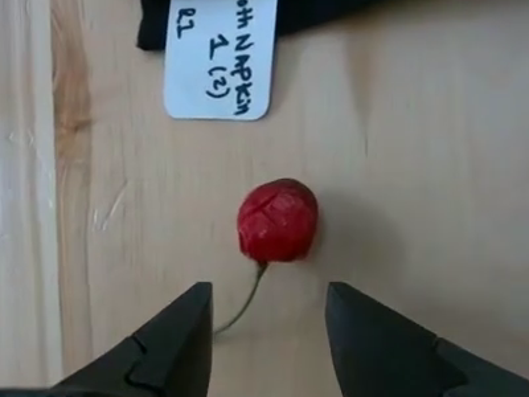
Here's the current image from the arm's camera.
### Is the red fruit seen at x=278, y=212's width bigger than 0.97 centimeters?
yes

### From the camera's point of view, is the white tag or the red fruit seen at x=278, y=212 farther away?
white tag

